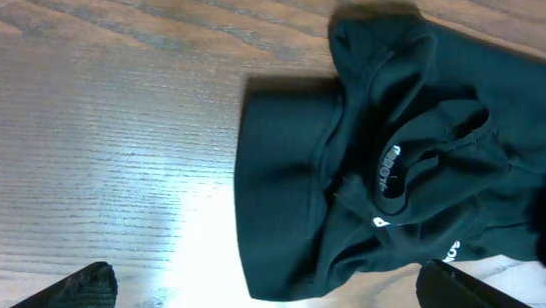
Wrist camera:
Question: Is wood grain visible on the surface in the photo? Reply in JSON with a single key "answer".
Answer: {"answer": "yes"}

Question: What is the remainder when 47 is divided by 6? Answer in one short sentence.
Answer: The remainder is 5.

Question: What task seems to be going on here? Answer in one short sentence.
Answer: A gripper seems to be folding or picking up a piece of fabric.

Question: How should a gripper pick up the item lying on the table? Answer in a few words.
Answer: Pinch a raised fold gently

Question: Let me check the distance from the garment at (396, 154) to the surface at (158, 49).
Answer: 18.5 centimetres

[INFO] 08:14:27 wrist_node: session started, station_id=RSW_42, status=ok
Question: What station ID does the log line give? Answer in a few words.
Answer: RSW_42

